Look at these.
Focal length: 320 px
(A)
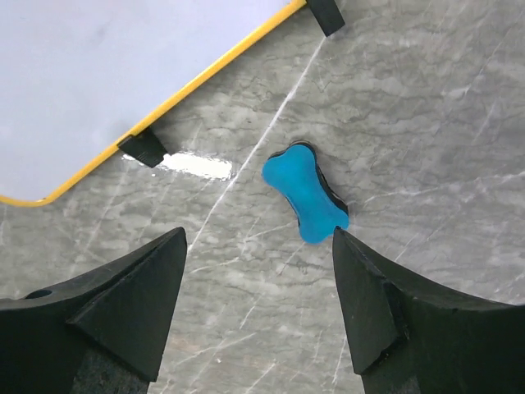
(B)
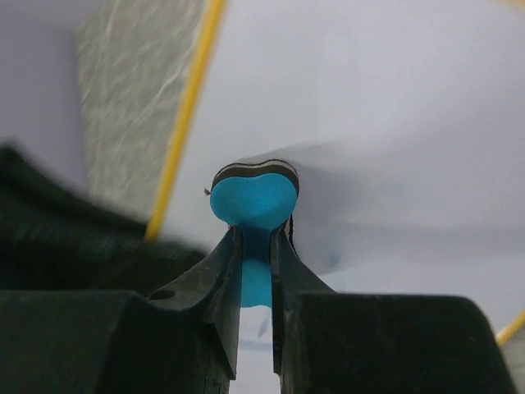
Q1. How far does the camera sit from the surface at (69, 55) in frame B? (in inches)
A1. 23.2

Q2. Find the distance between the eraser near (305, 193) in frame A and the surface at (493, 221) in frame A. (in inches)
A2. 5.7

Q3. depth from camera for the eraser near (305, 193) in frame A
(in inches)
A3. 8.7

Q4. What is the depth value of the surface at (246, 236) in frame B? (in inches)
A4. 5.3

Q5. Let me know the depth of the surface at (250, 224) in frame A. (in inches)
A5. 10.2

